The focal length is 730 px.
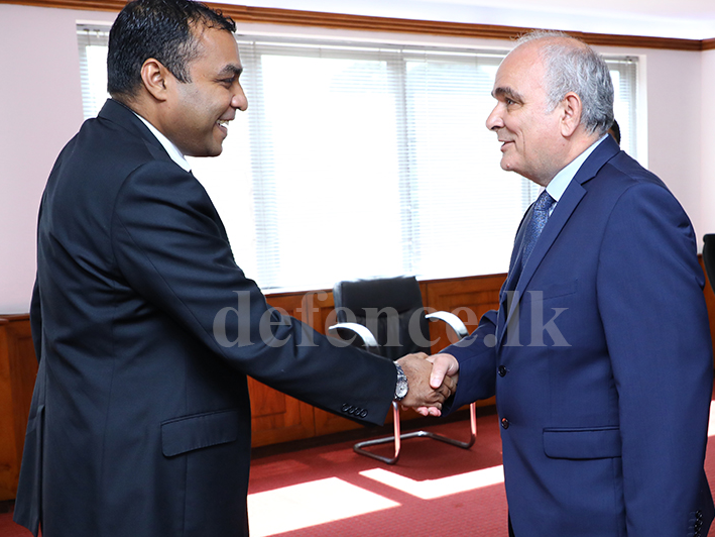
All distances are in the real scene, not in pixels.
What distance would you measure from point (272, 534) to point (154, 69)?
2.51 meters

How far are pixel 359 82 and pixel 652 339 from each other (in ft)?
13.5

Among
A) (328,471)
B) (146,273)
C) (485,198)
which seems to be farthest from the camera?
(485,198)

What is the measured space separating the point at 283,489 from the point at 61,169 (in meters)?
2.93

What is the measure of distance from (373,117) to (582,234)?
3.92m

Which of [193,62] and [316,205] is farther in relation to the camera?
[316,205]

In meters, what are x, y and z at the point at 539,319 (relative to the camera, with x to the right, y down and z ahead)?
(0.35, 0.10, 1.39)

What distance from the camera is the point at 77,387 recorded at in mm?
1366

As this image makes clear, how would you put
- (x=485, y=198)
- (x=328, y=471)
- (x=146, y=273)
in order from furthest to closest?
(x=485, y=198)
(x=328, y=471)
(x=146, y=273)

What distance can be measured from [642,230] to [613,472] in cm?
45

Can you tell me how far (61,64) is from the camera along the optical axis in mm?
4133

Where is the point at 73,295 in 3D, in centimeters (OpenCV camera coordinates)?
(-52, 5, 136)

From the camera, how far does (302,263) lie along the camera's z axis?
4973 mm

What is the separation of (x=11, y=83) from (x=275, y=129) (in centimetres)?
155

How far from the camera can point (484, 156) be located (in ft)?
18.2

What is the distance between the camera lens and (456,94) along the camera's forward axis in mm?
5422

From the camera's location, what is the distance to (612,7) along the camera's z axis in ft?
18.3

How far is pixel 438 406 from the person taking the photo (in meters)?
1.87

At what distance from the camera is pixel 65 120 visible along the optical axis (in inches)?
163

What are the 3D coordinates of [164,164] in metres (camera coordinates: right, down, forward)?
(-0.35, -0.19, 1.34)

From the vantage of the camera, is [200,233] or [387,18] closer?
[200,233]

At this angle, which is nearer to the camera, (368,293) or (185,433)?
(185,433)

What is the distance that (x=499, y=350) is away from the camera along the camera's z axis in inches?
59.6
